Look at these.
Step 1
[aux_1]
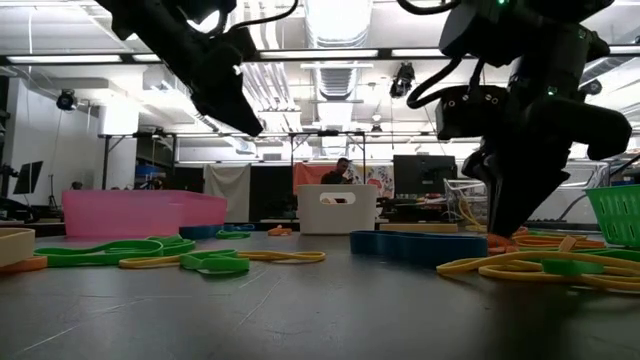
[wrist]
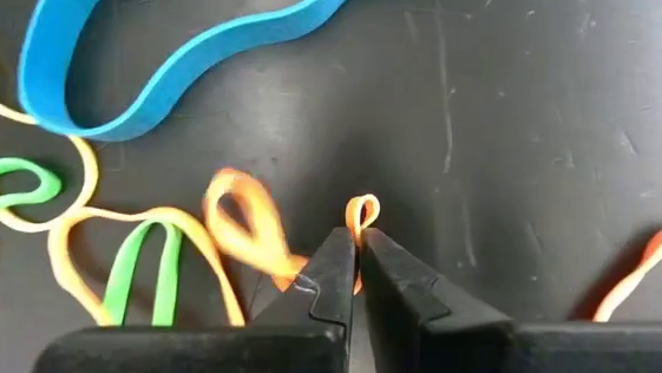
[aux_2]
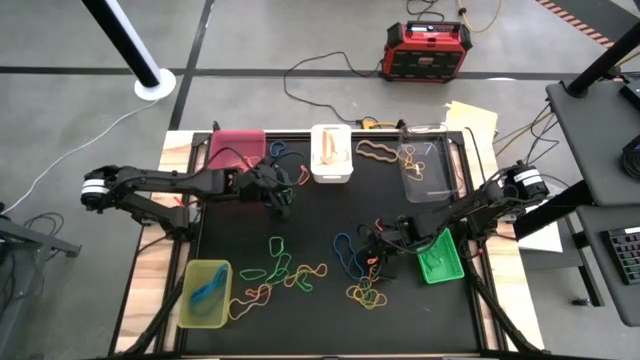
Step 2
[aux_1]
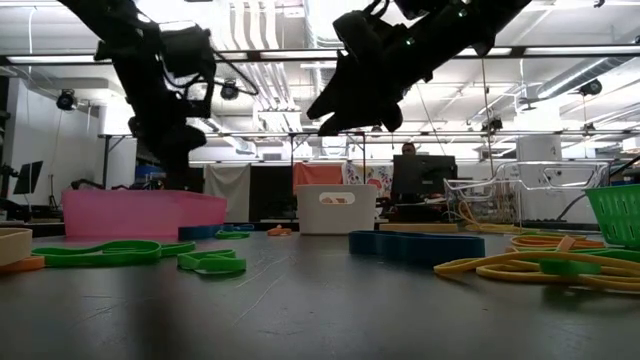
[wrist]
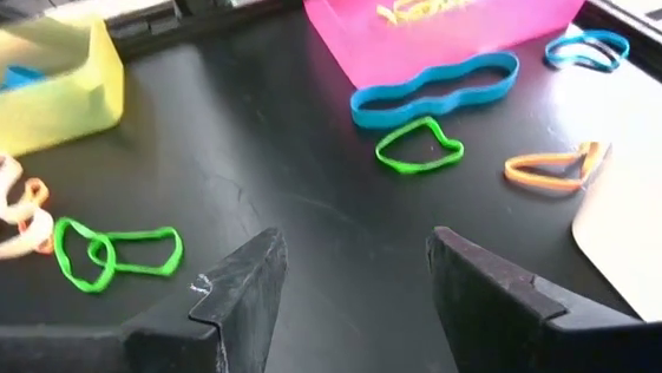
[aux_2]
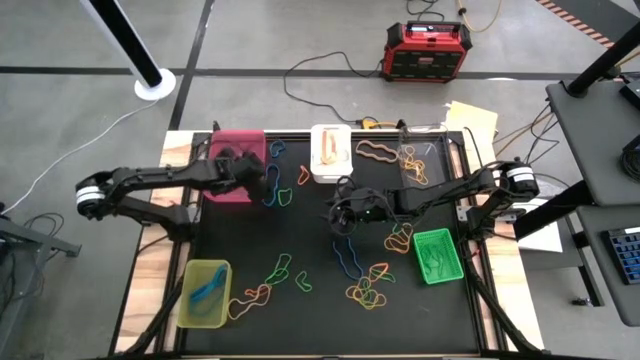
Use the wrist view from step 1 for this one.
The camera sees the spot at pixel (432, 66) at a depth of 11 cm.
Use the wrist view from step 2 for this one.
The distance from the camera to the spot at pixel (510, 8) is 33 cm.
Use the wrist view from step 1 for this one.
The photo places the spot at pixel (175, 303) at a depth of 12 cm.
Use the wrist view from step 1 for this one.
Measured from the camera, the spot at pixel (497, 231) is 11 cm away.
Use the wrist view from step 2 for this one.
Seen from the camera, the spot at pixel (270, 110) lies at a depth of 36 cm.
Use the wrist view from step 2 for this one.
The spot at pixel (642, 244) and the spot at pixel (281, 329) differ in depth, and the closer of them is the spot at pixel (642, 244).
